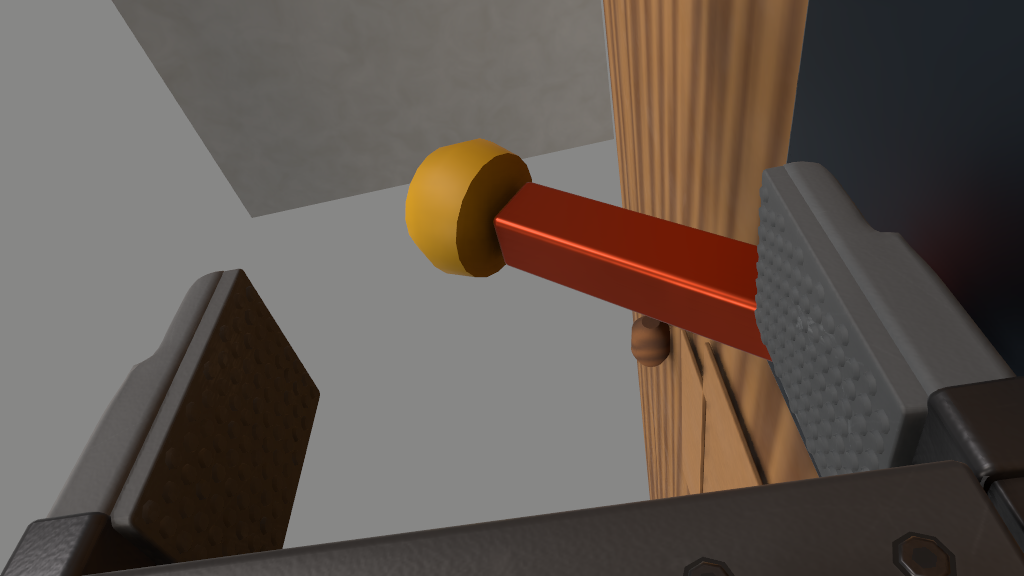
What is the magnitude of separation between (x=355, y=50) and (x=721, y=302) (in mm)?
7224

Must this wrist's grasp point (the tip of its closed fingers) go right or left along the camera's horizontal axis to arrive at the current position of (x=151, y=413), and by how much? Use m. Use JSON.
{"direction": "left", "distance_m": 0.053}

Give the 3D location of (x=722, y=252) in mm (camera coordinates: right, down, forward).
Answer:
(47, -8, 150)

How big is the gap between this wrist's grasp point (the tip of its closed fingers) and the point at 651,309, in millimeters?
45

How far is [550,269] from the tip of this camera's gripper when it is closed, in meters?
0.044

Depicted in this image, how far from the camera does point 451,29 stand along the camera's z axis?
21.948ft

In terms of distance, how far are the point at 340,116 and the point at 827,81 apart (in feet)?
25.009

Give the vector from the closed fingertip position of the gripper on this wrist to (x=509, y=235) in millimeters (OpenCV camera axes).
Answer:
(-1, -15, 42)

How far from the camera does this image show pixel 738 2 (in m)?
0.223

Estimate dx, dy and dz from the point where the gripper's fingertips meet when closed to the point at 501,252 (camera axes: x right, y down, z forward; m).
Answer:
(-0.003, -0.012, 0.058)

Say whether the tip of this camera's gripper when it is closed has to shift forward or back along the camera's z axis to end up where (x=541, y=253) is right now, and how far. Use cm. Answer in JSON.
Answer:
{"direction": "forward", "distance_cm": 3.9}

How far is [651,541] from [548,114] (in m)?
7.716

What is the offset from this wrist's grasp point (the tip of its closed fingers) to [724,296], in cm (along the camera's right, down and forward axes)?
(4.6, 0.0, 1.1)

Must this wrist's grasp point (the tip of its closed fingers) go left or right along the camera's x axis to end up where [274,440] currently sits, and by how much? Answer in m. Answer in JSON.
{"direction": "left", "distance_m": 0.045}

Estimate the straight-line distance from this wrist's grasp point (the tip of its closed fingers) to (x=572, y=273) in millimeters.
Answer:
41

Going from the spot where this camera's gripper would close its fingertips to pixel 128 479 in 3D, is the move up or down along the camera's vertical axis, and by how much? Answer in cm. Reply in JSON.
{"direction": "down", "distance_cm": 2.5}

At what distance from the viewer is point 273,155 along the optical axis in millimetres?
7559

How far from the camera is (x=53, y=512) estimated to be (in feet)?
0.292

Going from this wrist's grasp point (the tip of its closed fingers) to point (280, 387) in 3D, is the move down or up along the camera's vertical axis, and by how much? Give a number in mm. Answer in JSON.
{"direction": "down", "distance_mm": 18}

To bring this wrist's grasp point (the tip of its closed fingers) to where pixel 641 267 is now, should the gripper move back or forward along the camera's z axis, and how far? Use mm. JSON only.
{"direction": "forward", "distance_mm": 21}
